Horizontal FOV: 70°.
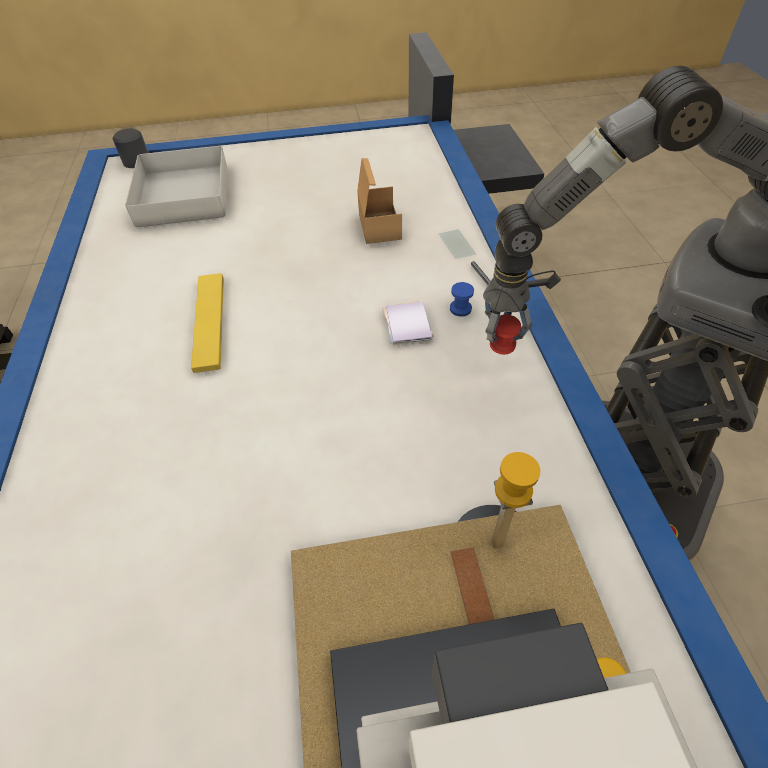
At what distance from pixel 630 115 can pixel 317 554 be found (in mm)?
819

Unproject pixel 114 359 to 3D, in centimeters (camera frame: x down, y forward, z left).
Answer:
(-5.5, 122.6, 60.6)

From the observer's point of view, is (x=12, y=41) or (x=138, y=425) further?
(x=12, y=41)

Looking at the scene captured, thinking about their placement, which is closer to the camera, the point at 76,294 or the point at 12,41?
the point at 76,294

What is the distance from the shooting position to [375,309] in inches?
51.54

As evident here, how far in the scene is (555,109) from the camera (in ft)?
11.916

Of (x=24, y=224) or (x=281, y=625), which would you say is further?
(x=24, y=224)

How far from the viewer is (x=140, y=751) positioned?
2.446 feet

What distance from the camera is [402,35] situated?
11.485 feet

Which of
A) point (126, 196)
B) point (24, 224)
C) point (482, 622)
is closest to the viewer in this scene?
point (482, 622)

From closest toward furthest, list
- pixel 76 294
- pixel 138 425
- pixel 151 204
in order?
1. pixel 138 425
2. pixel 76 294
3. pixel 151 204

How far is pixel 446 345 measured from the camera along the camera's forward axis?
1.225m

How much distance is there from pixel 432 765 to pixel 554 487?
0.685 meters

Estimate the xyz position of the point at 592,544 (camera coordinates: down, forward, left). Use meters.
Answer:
(0.270, 0.917, -0.351)

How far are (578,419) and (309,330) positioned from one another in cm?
62.1

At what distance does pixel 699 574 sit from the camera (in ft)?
5.312

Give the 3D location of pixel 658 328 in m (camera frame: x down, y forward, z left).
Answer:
(-0.128, 1.257, -0.633)

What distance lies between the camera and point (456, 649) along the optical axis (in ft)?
1.378

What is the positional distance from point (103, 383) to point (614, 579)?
1.072 metres

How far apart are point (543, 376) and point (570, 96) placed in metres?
3.390

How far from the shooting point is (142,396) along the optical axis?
3.784ft

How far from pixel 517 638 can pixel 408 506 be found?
1.809 feet

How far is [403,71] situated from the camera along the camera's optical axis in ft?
12.024
